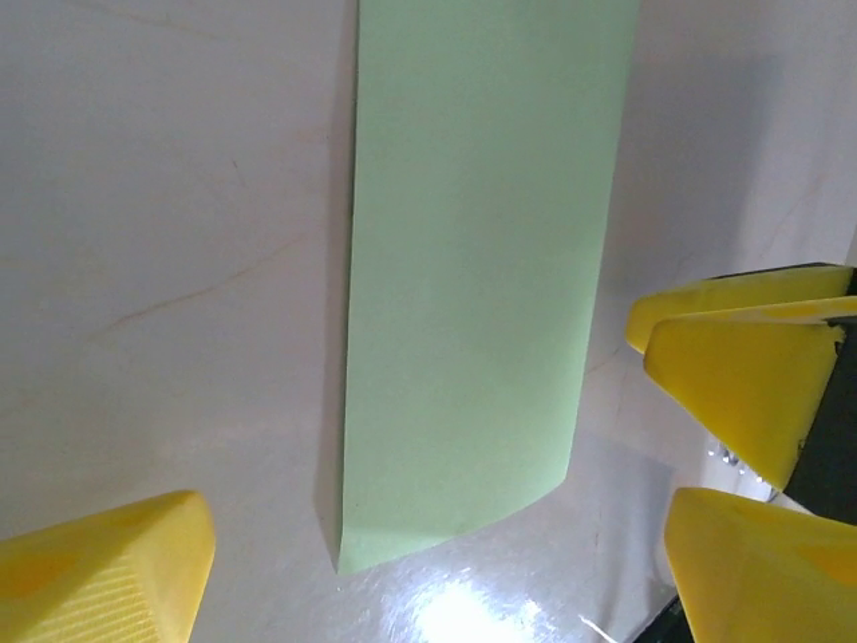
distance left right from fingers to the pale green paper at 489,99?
Right by 0.013 meters.
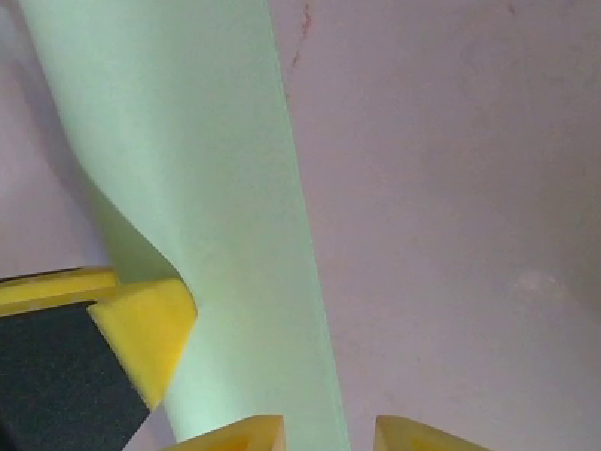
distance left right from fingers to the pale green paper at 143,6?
Left by 0.048 meters.
